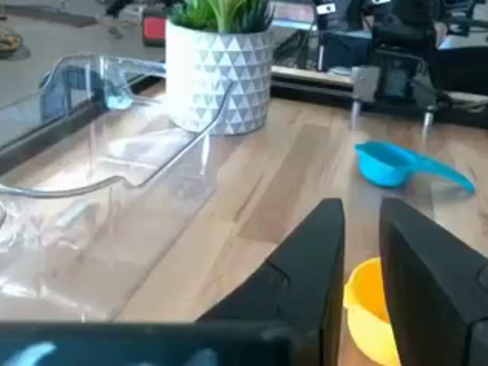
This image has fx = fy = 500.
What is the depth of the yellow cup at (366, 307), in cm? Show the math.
Real size ≈ 5.9 cm
Edges: (358, 264), (377, 361)
Size in pixels = √((377 − 358)² + (361 − 264)²) = 99 px
Distance = focal length × real size ÷ size in pixels = 500 × 5.9 ÷ 99 = 29.8 cm
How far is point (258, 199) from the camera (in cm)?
47.9
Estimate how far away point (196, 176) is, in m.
0.51
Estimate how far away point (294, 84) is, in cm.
79.3
